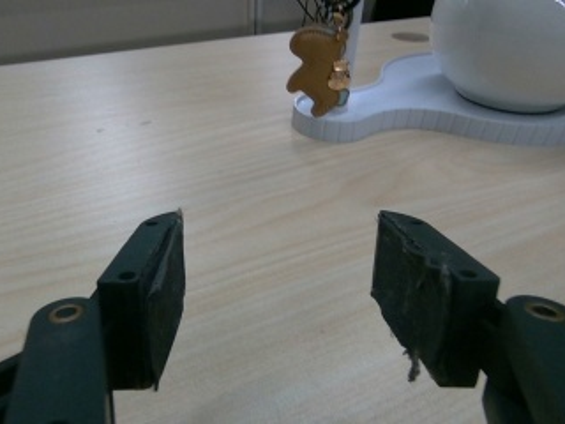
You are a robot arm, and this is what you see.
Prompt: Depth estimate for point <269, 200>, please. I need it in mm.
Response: Approximately 209 mm

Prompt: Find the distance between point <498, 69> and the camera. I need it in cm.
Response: Approximately 25.4 cm

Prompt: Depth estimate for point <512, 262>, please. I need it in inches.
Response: Approximately 7.3 in

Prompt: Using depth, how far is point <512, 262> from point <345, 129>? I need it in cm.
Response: Approximately 12.9 cm

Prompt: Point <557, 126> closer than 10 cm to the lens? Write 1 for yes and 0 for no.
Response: 0

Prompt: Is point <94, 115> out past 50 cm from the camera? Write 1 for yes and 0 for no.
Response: 0

